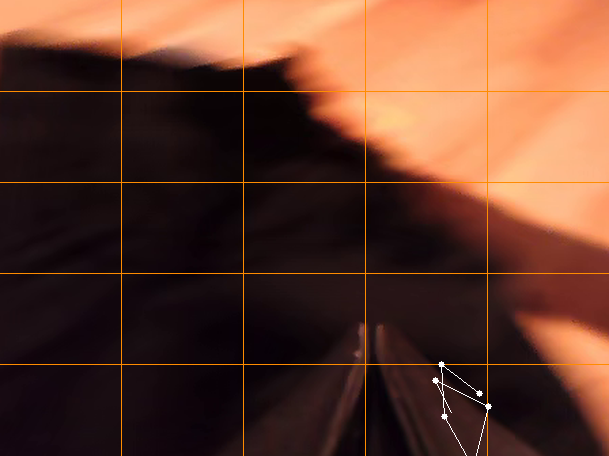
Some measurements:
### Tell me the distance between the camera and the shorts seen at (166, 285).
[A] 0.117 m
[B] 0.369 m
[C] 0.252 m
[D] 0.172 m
[C] 0.252 m

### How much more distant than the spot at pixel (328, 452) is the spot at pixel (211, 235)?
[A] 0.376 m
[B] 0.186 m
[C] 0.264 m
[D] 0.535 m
[B] 0.186 m

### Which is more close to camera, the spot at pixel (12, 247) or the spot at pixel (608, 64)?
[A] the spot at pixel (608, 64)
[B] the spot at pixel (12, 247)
[B] the spot at pixel (12, 247)

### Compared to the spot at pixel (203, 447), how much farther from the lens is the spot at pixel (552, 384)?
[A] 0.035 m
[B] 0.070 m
[A] 0.035 m

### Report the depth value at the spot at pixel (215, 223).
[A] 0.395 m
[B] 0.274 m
[B] 0.274 m

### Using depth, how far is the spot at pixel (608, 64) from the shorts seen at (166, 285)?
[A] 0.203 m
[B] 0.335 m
[B] 0.335 m

